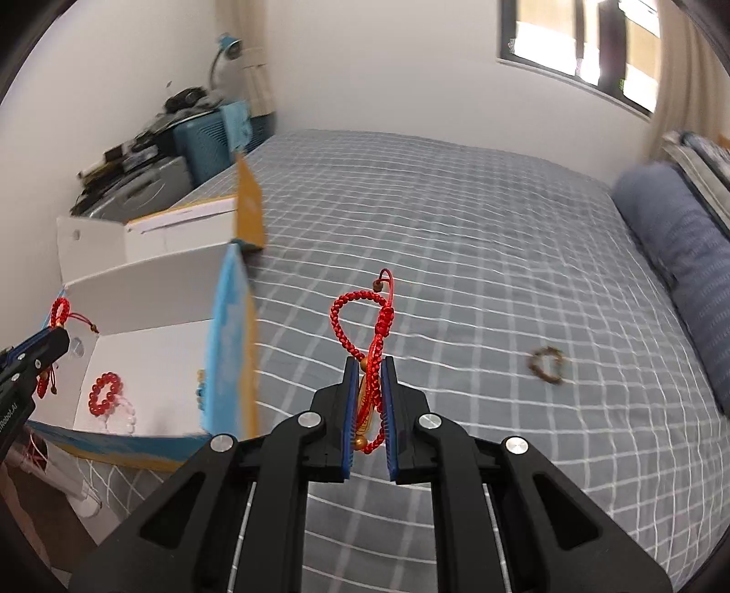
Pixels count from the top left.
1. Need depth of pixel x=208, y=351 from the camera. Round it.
7 inches.
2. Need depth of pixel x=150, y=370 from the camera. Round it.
11 inches.
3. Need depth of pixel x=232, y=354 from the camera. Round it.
9 inches.
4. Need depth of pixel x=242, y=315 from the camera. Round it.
12 inches.
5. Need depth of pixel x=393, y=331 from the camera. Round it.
14 inches.
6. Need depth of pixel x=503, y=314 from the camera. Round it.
15 inches.
